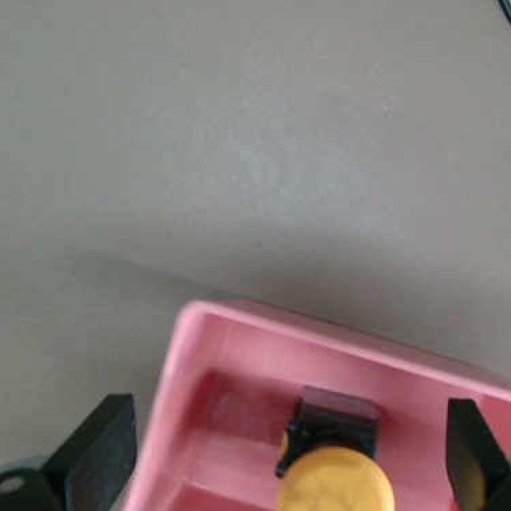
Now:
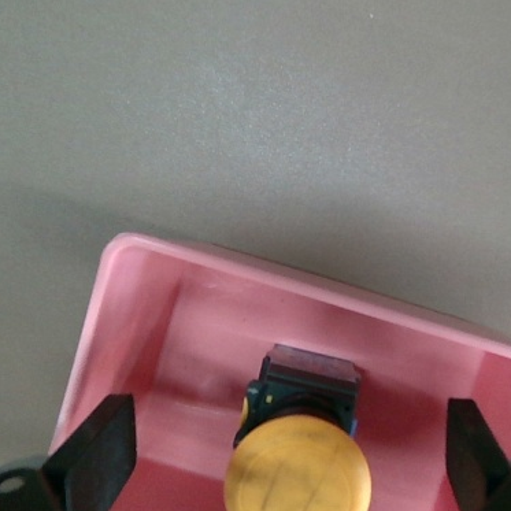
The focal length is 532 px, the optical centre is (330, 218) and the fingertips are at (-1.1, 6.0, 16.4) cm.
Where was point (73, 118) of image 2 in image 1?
[132, 192]
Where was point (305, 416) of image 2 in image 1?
[338, 448]
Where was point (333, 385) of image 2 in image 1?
[357, 421]
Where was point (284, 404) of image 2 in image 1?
[319, 438]
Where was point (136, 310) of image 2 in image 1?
[194, 361]
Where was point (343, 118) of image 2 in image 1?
[361, 193]
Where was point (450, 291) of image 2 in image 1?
[452, 333]
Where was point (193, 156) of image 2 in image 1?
[235, 225]
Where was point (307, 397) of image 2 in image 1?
[337, 432]
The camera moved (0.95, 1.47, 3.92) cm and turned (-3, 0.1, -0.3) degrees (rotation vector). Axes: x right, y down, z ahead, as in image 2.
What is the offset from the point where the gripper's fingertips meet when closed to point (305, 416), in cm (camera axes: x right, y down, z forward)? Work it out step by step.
Match in image 1: (338, 448)
Lens distortion: small
Corrected for the turn = (338, 448) rotated by (3, -0.1, 0.3) degrees = (336, 416)
Shift in x = 336 - 305 = 31 px
Pixels from centre = 336 - 330 = 6 px
Depth = (focal length * move right - pixels from centre * move ahead) / shift = (532 * 0.95 - 6 * 3.92) / 31 = (505.4 - 23.52) / 31 = 481.88 / 31 = 15.5 cm
Right of the camera = (x - centre x) * depth / focal length = (305 - 330) * 15.5 / 532 = -0.7 cm
Down from the camera = (y - centre y) * depth / focal length = (416 - 218) * 15.5 / 532 = 5.8 cm
Offset = (right, down, depth) - fingertips = (-0.7, 5.8, 15.5) - (-1.1, 6.0, 16.4) = (0.4, -0.2, -0.9) cm
Would the fingertips close on that exact spot? yes
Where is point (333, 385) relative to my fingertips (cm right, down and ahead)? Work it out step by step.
Match in image 1: (357, 421)
Lens distortion: small
Corrected for the turn = (357, 421) rotated by (3, -0.1, 0.3) degrees = (355, 390)
Shift in x = 355 - 333 = 22 px
Pixels from centre = 355 - 330 = 25 px
Depth = (focal length * move right - pixels from centre * move ahead) / shift = (532 * 0.95 - 25 * 3.92) / 22 = (505.4 - 98) / 22 = 407.4 / 22 = 18.5 cm
Right of the camera = (x - centre x) * depth / focal length = (333 - 330) * 18.5 / 532 = 0.1 cm
Down from the camera = (y - centre y) * depth / focal length = (385 - 218) * 18.5 / 532 = 5.8 cm
Offset = (right, down, depth) - fingertips = (0.1, 5.8, 18.5) - (-1.1, 6.0, 16.4) = (1.2, -0.2, 2.1) cm
Would the fingertips close on that exact spot? no
